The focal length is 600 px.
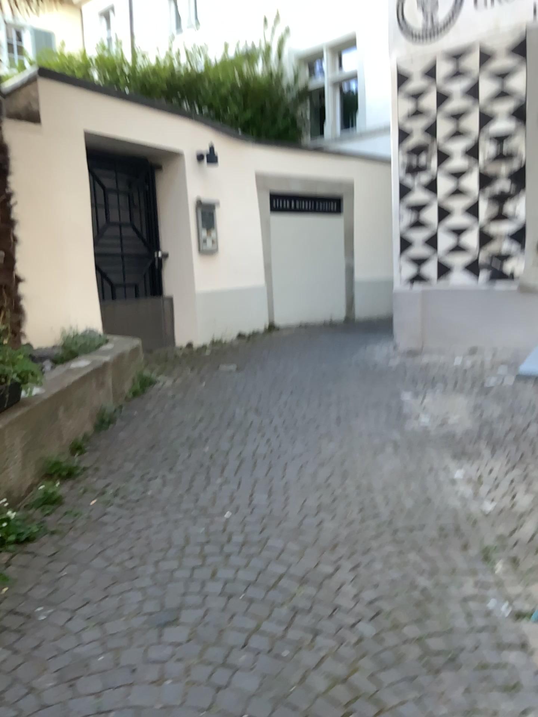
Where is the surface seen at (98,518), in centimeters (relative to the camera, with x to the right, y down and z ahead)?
(-77, 76, 274)

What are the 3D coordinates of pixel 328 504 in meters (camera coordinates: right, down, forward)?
(0.29, 0.74, 2.88)

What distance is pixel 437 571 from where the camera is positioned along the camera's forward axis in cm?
231

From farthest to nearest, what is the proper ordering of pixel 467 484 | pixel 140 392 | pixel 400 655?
pixel 140 392 → pixel 467 484 → pixel 400 655

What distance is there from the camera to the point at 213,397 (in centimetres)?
474

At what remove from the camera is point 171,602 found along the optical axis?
2.10 meters

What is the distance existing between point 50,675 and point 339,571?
1.06 m

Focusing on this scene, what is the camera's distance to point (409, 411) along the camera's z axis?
433cm

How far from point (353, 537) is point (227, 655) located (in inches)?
34.8

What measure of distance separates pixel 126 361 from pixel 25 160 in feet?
5.44

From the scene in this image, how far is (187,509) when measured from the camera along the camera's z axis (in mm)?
2816

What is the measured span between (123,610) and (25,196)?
3.41 m

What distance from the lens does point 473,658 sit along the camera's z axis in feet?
6.06

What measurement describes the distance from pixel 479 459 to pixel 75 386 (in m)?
2.37

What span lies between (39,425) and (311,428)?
5.70ft

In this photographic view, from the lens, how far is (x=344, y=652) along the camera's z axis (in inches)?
73.2

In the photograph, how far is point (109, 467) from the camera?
334cm

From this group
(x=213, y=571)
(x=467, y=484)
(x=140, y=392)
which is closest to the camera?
(x=213, y=571)

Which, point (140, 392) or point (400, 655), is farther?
point (140, 392)

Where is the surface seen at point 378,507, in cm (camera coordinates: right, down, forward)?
(52, 74, 286)

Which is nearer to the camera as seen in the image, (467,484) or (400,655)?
(400,655)

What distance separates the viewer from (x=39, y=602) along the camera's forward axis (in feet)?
6.90
